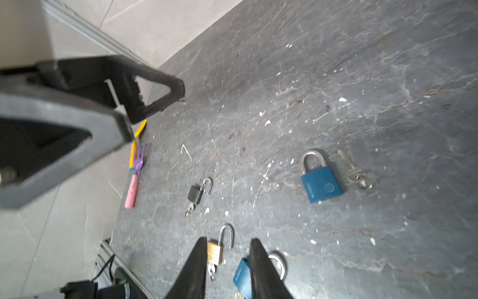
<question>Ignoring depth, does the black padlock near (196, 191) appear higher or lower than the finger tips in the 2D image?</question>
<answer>higher</answer>
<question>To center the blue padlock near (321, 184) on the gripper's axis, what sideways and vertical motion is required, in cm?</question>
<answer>right by 11.6 cm, down by 4.1 cm</answer>
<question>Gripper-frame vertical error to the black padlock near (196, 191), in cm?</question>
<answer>down by 14.8 cm</answer>
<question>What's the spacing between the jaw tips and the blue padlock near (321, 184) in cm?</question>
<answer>16.1 cm</answer>
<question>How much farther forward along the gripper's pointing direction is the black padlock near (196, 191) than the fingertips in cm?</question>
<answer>22.0 cm</answer>
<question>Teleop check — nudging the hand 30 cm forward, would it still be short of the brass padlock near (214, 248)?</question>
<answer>no</answer>
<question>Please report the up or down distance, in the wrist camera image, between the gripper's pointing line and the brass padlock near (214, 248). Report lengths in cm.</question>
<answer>down by 18.5 cm</answer>
